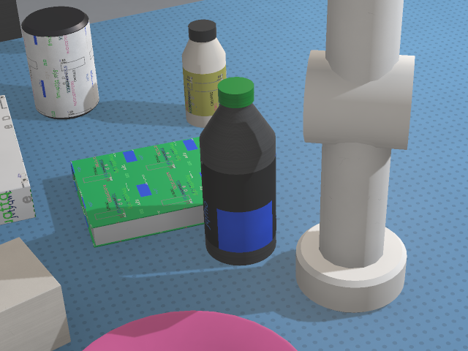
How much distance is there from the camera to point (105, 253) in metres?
0.833

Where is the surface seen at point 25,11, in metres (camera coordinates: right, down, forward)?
(-0.659, -0.520, 2.878)

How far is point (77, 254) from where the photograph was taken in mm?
833

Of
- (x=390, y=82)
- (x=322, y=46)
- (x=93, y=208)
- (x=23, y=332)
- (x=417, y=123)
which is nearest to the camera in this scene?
(x=390, y=82)

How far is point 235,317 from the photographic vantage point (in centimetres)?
72.9

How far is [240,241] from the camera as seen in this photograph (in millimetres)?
798

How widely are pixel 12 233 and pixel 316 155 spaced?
322 millimetres

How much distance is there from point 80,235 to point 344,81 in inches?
12.74

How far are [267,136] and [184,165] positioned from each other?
16.8 cm

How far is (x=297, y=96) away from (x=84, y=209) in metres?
0.309

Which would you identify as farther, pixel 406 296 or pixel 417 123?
pixel 417 123

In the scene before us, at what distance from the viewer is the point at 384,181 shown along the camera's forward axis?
28.13 inches

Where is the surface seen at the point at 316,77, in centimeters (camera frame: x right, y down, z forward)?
(6.1, -7.2, 66.5)

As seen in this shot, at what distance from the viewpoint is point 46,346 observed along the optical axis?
2.377ft

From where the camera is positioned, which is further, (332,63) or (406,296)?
(406,296)

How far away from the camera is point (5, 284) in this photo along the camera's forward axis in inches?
27.84

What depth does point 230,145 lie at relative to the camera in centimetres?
74.9
